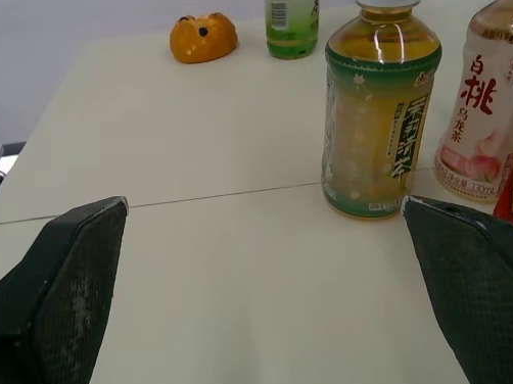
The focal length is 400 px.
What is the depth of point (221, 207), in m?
0.299
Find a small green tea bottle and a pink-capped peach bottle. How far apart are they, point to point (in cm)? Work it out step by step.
Small green tea bottle: pixel (379, 109), depth ≈ 21.4 cm
Pink-capped peach bottle: pixel (506, 79), depth ≈ 22.1 cm
Gap in the image plane ≈ 7.6 cm
Depth gap = 22.1 - 21.4 = 0.7 cm
Total distance = √(gap in the image plane² + depth gap²) = √(7.6² + 0.7²) = 7.6 cm
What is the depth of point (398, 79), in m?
0.203
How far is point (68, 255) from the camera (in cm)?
6.7
